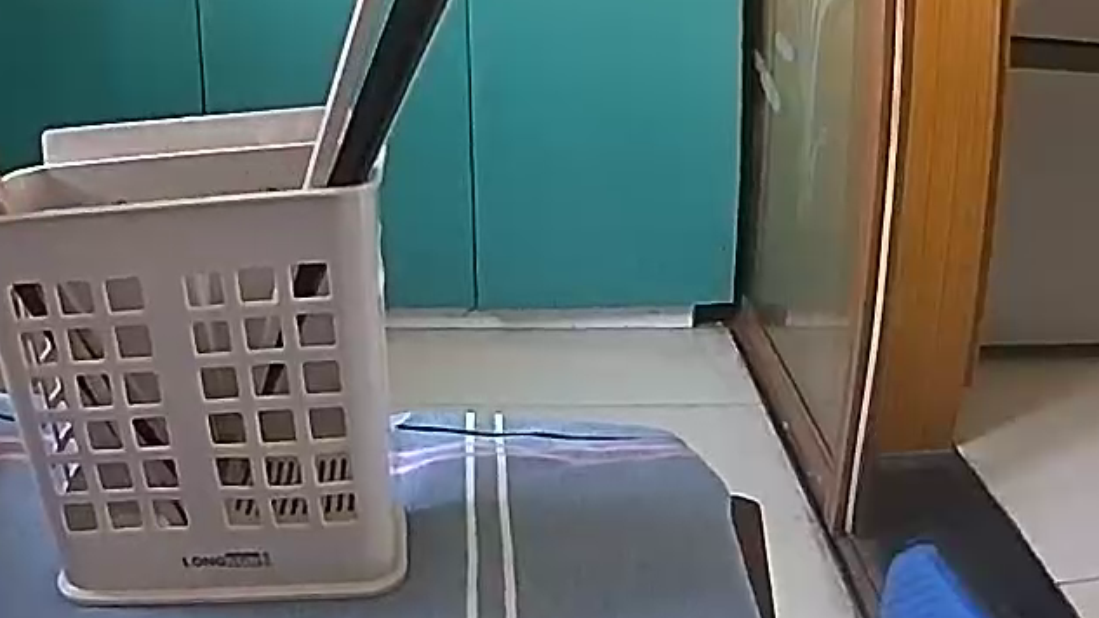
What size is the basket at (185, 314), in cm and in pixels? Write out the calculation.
Physical size ≈ 18.1 cm
Edges: (161, 122), (200, 601)
Apparent size = √((200 − 161)² + (601 − 122)²) = 481 px
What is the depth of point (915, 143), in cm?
115.0
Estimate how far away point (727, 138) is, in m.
1.617
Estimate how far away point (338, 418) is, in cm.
36.1
